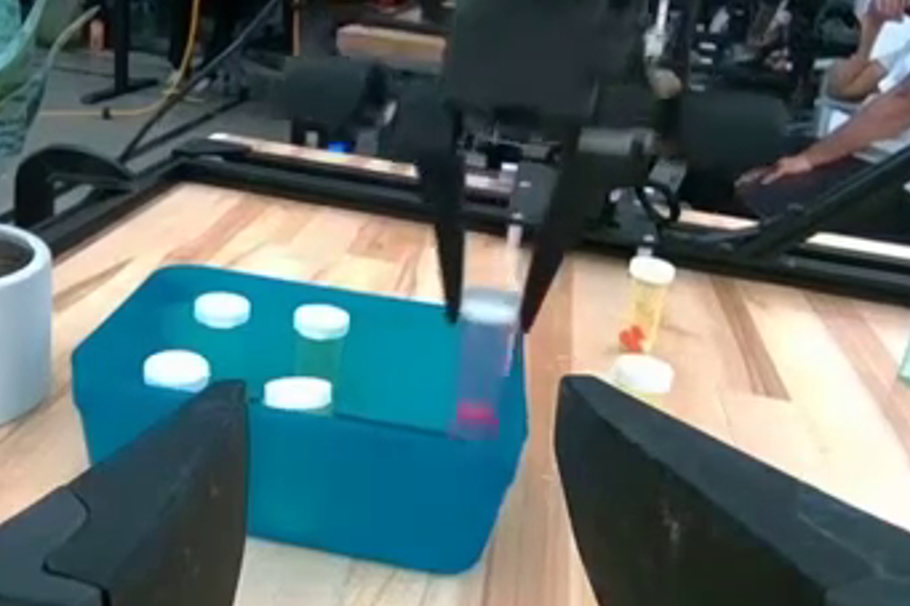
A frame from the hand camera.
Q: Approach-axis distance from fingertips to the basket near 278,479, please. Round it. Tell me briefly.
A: Still 8 inches.
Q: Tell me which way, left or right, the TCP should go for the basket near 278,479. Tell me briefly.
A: Easy: left.
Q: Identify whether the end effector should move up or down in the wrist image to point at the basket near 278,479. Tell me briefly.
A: Down.
